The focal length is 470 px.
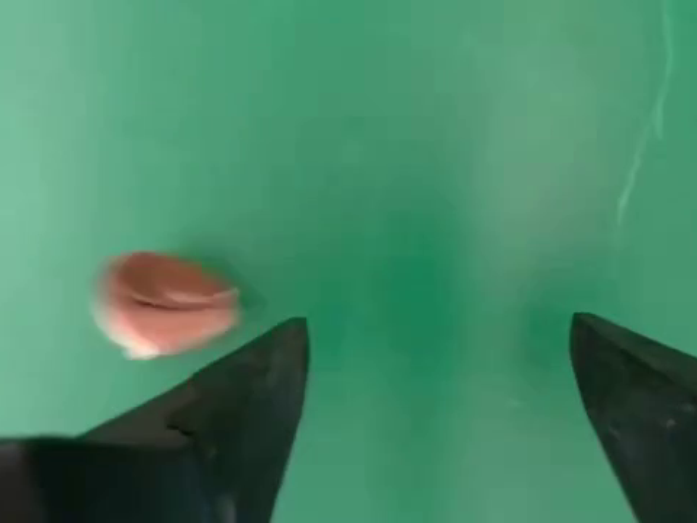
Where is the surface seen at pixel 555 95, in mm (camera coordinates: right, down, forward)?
(57, -46, 125)

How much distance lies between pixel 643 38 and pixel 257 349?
0.128m

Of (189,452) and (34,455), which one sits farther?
(189,452)

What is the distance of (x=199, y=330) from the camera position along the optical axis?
0.118 meters

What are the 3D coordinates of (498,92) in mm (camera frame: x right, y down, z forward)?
(41, -46, 127)

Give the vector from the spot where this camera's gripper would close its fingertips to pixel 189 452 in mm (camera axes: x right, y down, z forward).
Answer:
(-39, 4, -49)

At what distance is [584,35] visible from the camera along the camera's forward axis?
12.4 centimetres

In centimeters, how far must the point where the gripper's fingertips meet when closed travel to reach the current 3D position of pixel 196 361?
6.3

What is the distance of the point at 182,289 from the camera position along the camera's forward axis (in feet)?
0.391

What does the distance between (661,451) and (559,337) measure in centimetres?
5.8

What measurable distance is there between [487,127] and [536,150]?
0.59 inches

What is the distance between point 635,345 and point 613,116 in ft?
0.236

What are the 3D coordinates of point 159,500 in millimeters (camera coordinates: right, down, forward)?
(-20, 26, 53)

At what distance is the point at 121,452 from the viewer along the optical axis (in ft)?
0.153

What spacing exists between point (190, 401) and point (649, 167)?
0.416 ft

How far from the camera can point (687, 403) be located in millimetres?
65

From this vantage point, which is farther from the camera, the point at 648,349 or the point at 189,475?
the point at 648,349

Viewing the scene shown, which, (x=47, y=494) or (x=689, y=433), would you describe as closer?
(x=47, y=494)

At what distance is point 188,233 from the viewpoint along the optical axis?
0.449ft

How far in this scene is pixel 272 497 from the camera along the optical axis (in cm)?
8.5

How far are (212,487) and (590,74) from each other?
13.1 cm

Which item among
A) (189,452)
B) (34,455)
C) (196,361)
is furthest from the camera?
(196,361)

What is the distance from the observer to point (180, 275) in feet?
0.394

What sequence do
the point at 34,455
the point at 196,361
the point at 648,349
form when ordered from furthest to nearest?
the point at 196,361
the point at 648,349
the point at 34,455

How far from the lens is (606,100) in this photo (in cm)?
12.4

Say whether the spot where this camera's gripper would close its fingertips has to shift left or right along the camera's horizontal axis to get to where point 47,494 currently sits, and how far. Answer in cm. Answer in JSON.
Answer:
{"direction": "left", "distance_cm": 4.3}
